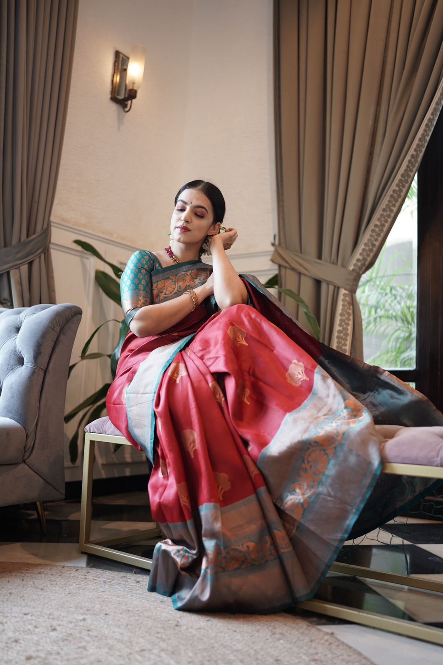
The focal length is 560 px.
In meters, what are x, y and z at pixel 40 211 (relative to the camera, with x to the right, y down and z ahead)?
(-0.87, -0.58, 2.71)

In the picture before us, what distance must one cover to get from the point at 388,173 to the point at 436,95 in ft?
1.45

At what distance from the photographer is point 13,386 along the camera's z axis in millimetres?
2023

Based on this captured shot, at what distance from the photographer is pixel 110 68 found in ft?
10.6

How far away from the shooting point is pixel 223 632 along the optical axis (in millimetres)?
1181

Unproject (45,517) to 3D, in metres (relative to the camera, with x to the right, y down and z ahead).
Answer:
(-0.76, 0.80, 2.42)

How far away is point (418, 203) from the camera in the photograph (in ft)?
10.3

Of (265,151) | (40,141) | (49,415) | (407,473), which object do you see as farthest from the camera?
(265,151)

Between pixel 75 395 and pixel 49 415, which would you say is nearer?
pixel 49 415

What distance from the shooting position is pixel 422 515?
282 cm

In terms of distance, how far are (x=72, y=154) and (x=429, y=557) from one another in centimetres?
254

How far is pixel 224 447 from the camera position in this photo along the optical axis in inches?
56.2

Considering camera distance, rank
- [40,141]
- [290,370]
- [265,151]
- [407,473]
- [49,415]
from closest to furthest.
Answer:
[407,473]
[290,370]
[49,415]
[40,141]
[265,151]

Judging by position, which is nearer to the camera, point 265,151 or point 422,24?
point 422,24

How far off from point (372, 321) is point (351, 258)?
417 millimetres

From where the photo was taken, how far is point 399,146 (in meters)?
2.97

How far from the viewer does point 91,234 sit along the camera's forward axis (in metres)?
3.09

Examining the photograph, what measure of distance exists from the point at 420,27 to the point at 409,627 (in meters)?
2.90

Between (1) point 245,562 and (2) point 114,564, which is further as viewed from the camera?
(2) point 114,564

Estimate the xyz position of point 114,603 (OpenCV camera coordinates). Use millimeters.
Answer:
(-256, 646, 1336)

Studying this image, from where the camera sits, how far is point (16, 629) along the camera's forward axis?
114 cm

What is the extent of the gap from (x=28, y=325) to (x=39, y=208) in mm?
842

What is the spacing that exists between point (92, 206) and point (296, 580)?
240 cm
